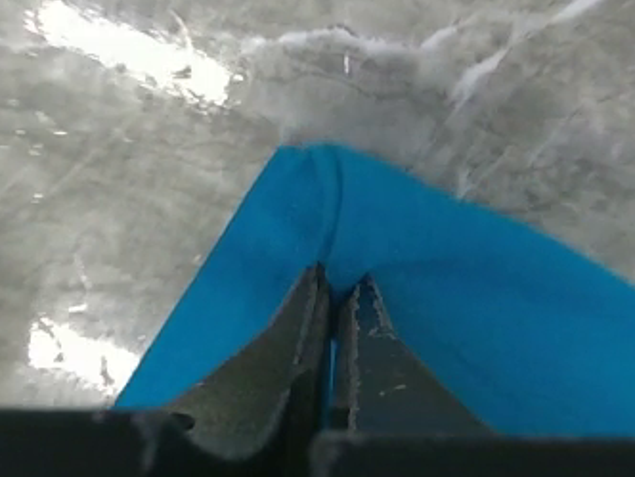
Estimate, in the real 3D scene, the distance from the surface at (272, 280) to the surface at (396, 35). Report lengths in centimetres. 8 cm
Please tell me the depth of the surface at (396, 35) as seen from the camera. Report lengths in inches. 8 in
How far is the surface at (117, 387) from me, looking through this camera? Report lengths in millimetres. 228 mm
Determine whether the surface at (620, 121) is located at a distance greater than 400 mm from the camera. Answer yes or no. no
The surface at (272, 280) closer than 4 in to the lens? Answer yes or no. no
